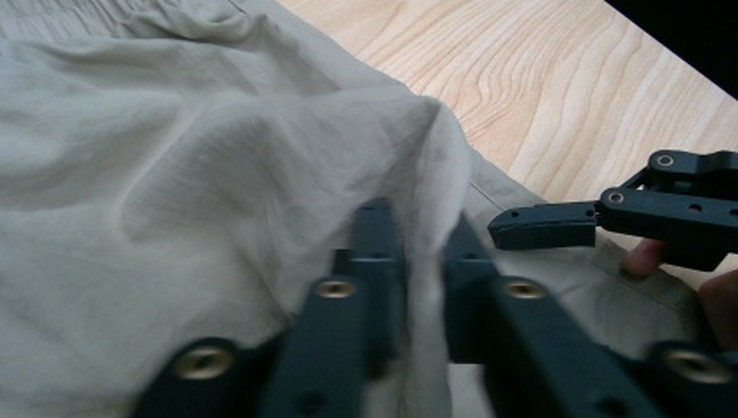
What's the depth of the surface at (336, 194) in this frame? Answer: Approximately 13.9 cm.
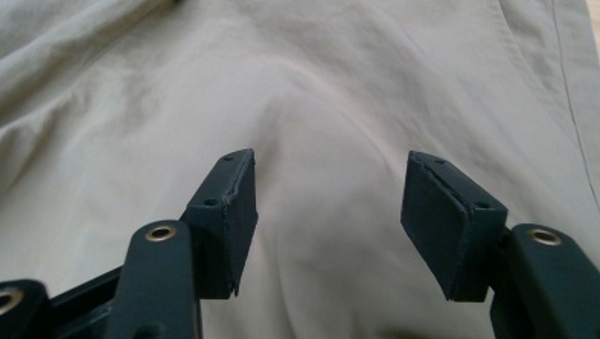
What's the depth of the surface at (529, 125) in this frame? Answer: Approximately 16.0 cm.
